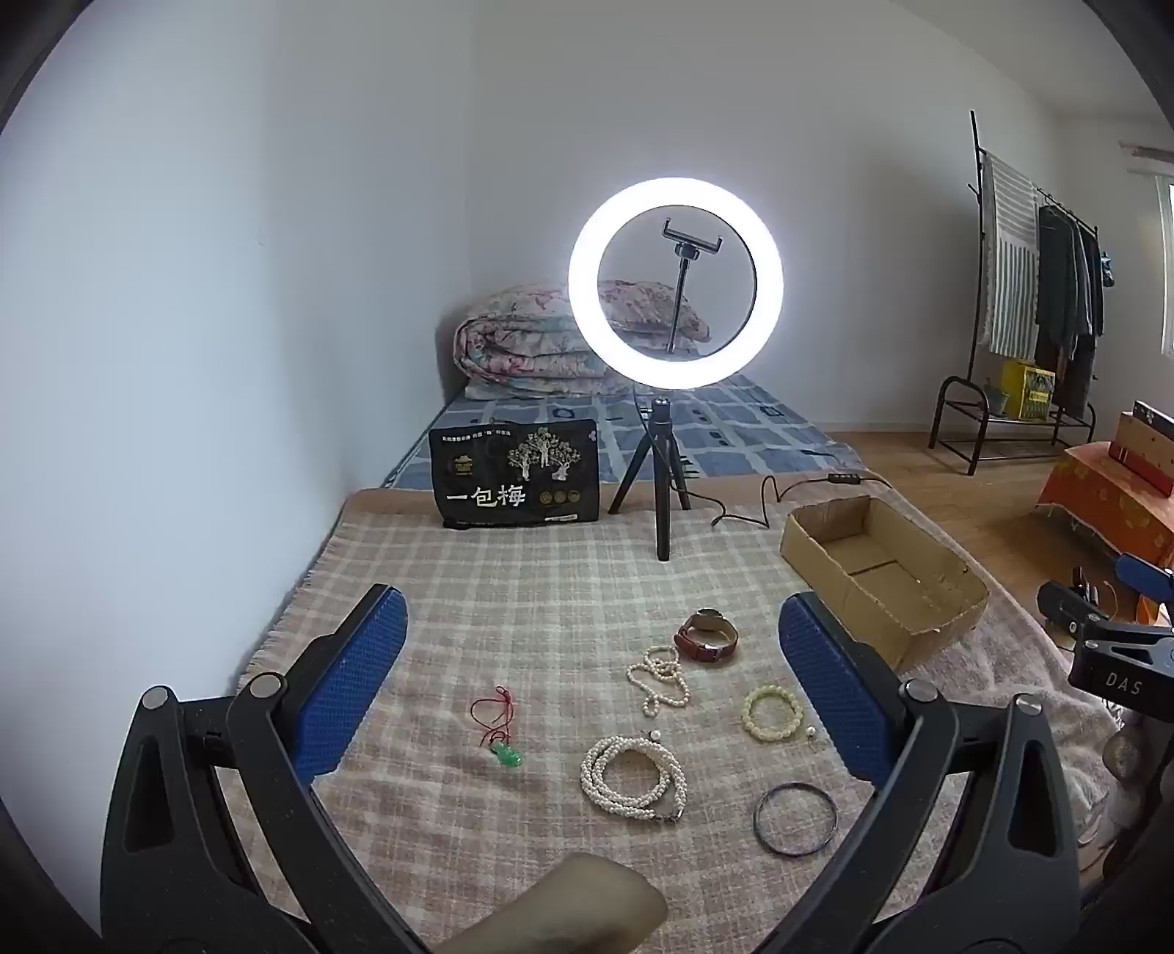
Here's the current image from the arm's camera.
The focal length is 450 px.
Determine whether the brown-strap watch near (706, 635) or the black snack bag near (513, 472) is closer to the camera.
brown-strap watch
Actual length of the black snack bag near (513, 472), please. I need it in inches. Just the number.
9.2
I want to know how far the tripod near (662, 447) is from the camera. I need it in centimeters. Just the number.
57.8
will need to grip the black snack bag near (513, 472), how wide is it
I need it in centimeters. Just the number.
14.7
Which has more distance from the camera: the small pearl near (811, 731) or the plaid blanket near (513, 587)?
plaid blanket
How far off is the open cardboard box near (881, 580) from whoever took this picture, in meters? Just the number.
0.476
